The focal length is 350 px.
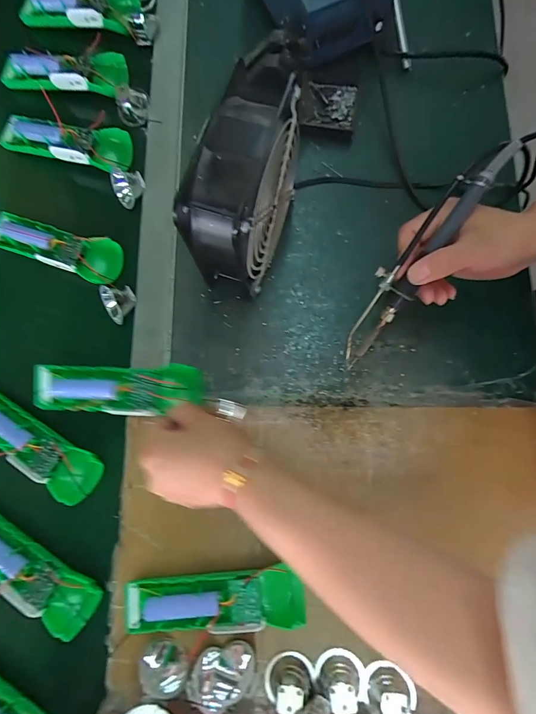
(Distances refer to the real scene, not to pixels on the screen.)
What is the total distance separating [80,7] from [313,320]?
416 millimetres

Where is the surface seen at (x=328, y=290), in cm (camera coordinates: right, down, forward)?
(6.7, -7.4, 39.1)

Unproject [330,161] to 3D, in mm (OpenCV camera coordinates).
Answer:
(73, -227, 413)

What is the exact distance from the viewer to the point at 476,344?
37.3 centimetres

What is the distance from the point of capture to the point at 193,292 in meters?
0.384

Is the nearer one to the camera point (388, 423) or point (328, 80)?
point (388, 423)

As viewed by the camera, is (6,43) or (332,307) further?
(6,43)

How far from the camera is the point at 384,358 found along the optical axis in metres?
0.375

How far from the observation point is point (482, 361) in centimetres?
36.9

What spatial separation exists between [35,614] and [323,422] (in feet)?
1.027

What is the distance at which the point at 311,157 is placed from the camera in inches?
16.43

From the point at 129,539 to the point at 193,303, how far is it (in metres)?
0.242

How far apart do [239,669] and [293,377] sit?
266 mm

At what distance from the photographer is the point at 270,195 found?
0.989ft

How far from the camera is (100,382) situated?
1.065 feet

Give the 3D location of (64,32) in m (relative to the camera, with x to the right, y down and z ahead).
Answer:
(-0.233, -0.372, 0.411)

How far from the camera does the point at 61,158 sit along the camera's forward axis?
387 millimetres

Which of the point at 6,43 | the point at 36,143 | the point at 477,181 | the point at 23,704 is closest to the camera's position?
the point at 477,181

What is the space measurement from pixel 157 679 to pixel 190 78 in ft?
2.220

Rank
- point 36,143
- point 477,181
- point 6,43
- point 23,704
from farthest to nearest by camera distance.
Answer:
point 6,43 → point 36,143 → point 23,704 → point 477,181

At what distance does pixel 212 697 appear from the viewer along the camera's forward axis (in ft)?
0.965

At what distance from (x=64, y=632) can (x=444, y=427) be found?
400 mm
